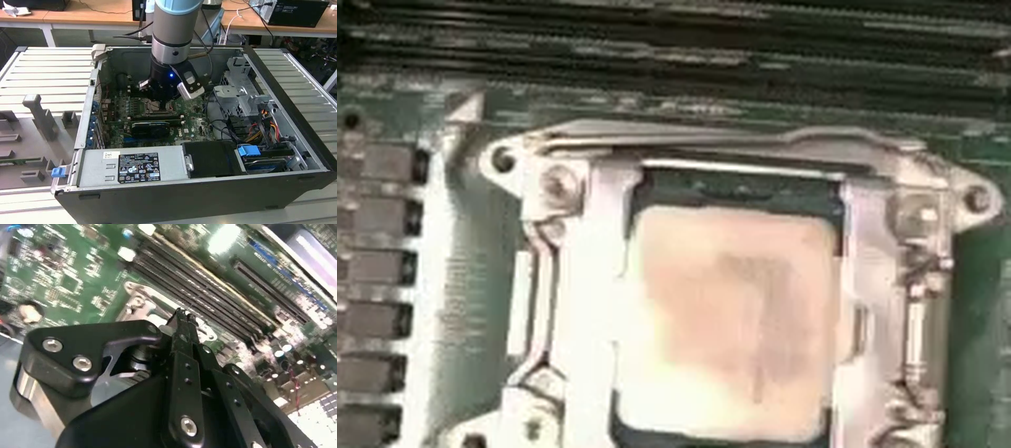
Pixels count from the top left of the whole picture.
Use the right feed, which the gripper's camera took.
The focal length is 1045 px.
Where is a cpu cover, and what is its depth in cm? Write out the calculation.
Location: (920, 334)
Edges: (510, 314), (947, 337)
Size in pixels = sqrt((947 - 510)^2 + (337 - 314)^2) = 438 px
True size: about 8.4 cm
Depth = focal length * true size / size in pixels = 1045 * 8.4 / 438 = 20.0 cm
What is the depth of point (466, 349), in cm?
20.4
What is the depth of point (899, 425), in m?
0.20
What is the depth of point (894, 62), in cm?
20.8
